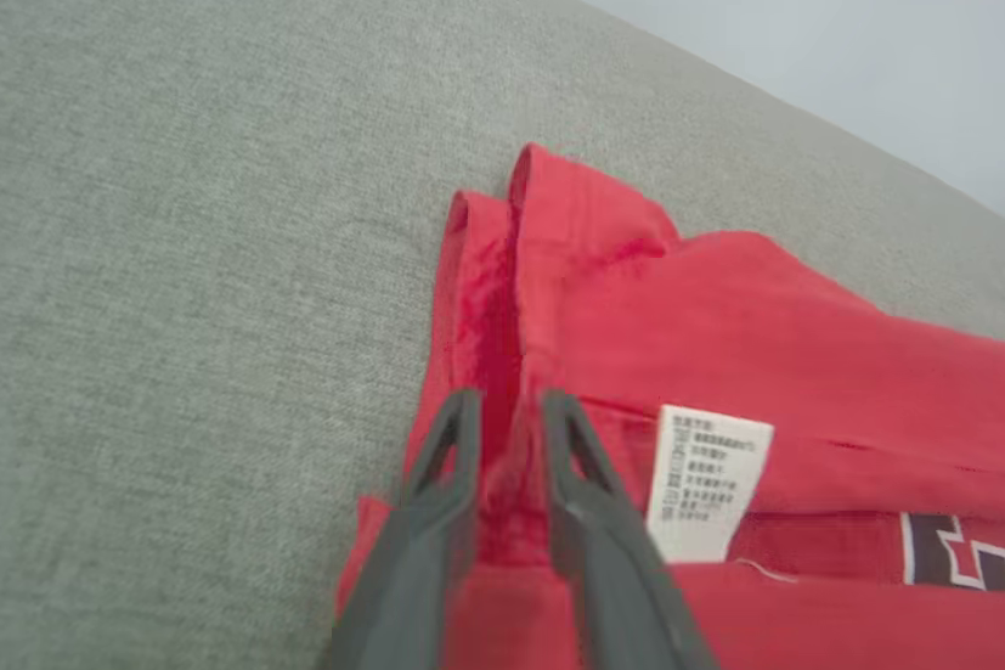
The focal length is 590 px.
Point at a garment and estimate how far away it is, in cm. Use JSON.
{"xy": [970, 476], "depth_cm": 16.8}
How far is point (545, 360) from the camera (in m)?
0.132
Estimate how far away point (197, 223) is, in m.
0.132
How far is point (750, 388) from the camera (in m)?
0.158
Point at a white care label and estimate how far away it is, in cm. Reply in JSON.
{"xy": [711, 448], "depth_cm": 12.1}
